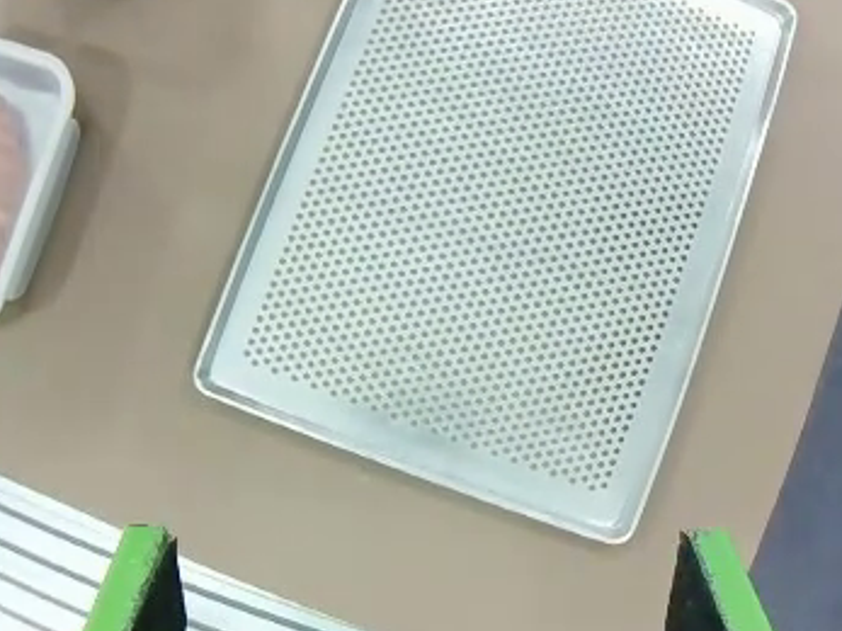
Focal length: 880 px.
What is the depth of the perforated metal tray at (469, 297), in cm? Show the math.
Real span ≈ 30.8 cm
Edge pixels: (295, 118), (719, 279)
Span in pixels = √((719 − 295)² + (279 − 118)²) = 454 px
Distance = focal length × real span / span in pixels = 880 × 30.8 / 454 = 59.7 cm
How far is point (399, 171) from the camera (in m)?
0.580
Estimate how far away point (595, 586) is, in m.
0.564
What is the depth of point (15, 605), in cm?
68.3
